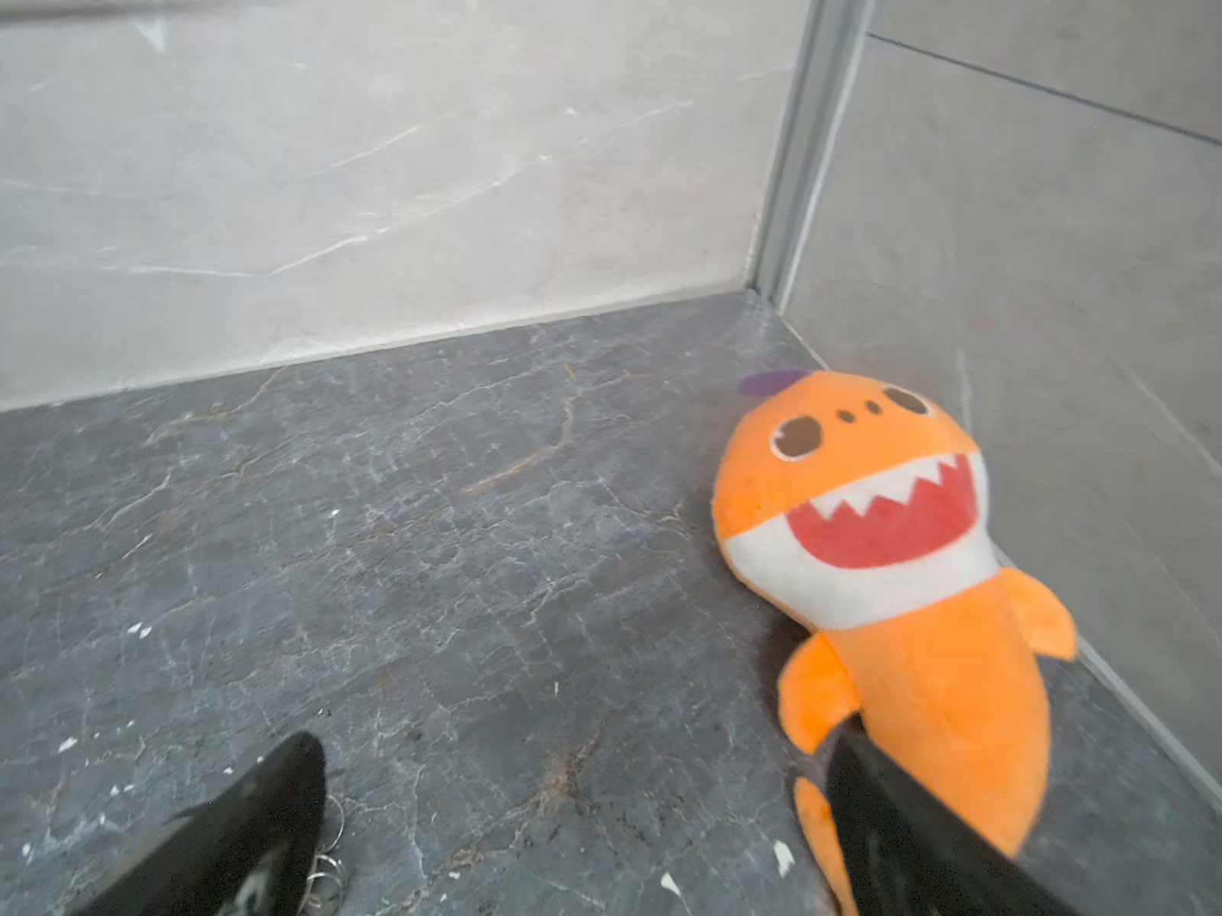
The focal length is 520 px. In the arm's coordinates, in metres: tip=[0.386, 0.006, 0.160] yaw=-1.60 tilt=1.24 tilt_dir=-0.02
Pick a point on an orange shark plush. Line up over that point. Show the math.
Orange shark plush: pixel (874, 519)
Where the gripper would land: (580, 887)
Offset right in the image ≈ 0.123 m
Offset up in the image ≈ 0.103 m
Image right, in the arm's axes = (cos(yaw), sin(yaw)) = (cos(-1.60), sin(-1.60)) = (-0.029, -1.000)
Image up, in the arm's axes = (-sin(yaw), cos(yaw)) = (1.000, -0.029)
Move = offset right × image right + offset up × image up = 0.123 × (-0.029, -1.000) + 0.103 × (1.000, -0.029) = (0.099, -0.126) m
Target = tip + move = (0.386, 0.006) + (0.099, -0.126) = (0.485, -0.120) m
Length of the move = √(0.099² + (-0.126)²) = 0.160 m
Lined up to begin with (within 0.02 m)? 0.160 ≥ 0.02, so no
